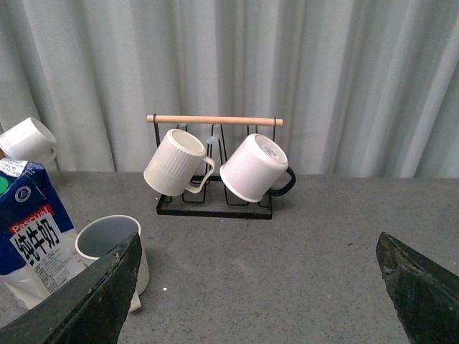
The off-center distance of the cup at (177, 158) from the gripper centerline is 96 mm left.
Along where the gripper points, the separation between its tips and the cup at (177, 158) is 349 mm.
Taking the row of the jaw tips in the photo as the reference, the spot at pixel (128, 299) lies below it.
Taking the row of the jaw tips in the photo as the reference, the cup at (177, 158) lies above it.
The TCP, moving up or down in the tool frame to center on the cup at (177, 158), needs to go 143 mm down.
